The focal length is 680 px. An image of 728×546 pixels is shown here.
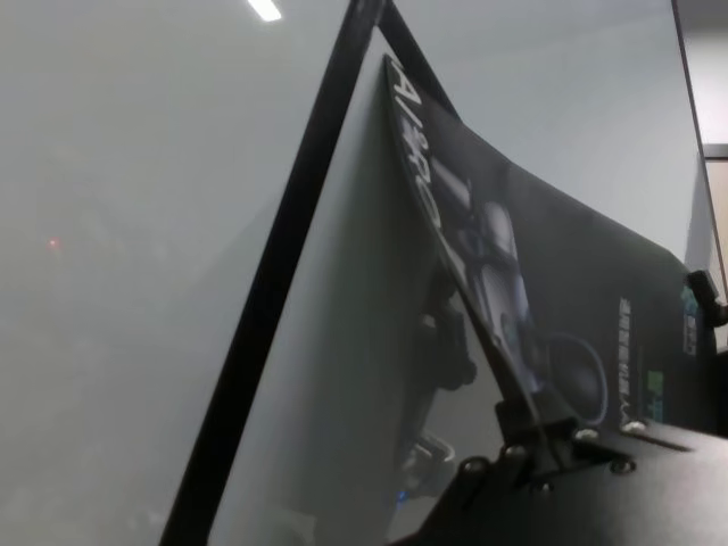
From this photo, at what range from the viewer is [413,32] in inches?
10.97

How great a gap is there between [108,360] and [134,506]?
0.124 feet

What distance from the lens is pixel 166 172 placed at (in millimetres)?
176

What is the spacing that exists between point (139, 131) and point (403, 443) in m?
0.166

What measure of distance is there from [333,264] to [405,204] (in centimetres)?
5.4

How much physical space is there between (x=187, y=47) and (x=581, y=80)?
14.64 inches

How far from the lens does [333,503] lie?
0.240 m

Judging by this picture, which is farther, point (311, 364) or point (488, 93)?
point (488, 93)

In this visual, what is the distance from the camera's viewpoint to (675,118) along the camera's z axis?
81.6 cm

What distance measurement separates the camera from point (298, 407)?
0.730ft

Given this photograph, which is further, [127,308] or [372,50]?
[372,50]

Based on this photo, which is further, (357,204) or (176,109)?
(357,204)

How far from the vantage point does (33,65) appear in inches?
5.77

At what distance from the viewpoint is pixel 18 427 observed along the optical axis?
14.5 cm

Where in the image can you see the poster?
(546,295)

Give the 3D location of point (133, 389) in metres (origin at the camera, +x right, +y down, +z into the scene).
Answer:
(-0.058, 0.025, 0.168)

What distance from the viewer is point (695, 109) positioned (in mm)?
944

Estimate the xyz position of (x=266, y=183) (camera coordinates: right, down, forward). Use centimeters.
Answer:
(-3.2, -3.1, 20.6)
